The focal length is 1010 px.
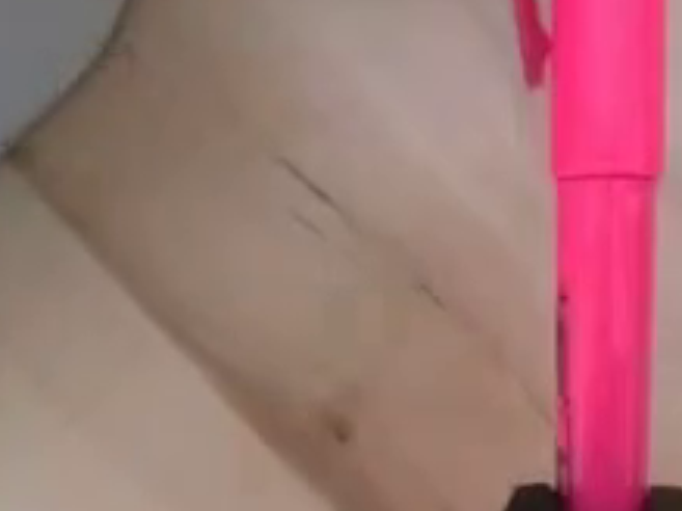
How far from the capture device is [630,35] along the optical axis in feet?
0.291

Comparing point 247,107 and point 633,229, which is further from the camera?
point 247,107

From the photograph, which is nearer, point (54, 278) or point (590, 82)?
point (590, 82)

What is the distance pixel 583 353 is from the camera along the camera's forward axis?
9.1 centimetres

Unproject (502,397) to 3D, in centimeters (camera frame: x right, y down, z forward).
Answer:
(2.4, 2.1, 14.7)

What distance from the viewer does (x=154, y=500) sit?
6.18 inches

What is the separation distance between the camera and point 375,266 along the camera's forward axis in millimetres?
151

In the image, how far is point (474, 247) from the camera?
14.8cm

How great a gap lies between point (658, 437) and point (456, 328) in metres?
0.034

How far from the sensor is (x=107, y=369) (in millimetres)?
158

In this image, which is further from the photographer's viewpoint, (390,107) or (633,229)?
(390,107)

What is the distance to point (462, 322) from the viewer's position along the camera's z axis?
14.8 centimetres

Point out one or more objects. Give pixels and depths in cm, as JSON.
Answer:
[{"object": "pink marker", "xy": [608, 169], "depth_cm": 8.9}]

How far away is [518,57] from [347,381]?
0.053 meters

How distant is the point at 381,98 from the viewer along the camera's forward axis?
151 mm

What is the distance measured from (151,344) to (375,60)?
53mm

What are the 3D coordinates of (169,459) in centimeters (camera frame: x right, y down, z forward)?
(-2.5, 3.1, 15.6)
